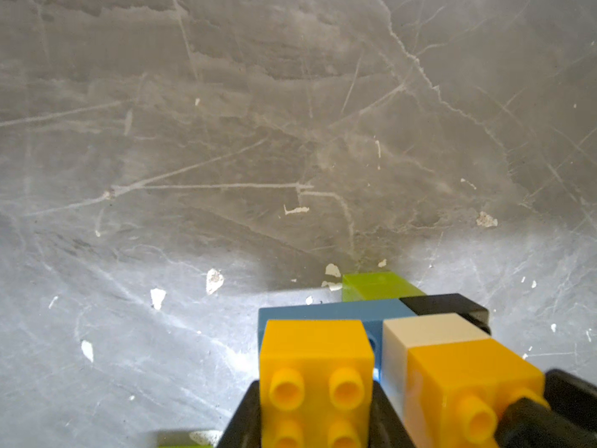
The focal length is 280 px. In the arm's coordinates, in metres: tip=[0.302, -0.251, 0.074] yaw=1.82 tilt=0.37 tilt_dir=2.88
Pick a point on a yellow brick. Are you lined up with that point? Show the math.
Yellow brick: pixel (317, 357)
Where the gripper would land: (309, 397)
Gap right in the picture ≈ -0.001 m
Gap up in the picture ≈ 0.021 m
Picture right, in the arm's axes = (cos(yaw), sin(yaw)) = (cos(1.82), sin(1.82)) = (-0.247, 0.969)
Picture up, in the arm's axes = (-sin(yaw), cos(yaw)) = (-0.969, -0.247)
Move = gap right × picture right + gap up × picture up = -0.001 × (-0.247, 0.969) + 0.021 × (-0.969, -0.247) = (-0.020, -0.006) m
Goal = tip + move = (0.302, -0.251) + (-0.020, -0.006) = (0.282, -0.257) m
Length of the move = √((-0.020)² + (-0.006)²) = 0.021 m
Lined up (within 0.02 m)? 0.021 ≥ 0.02, so no
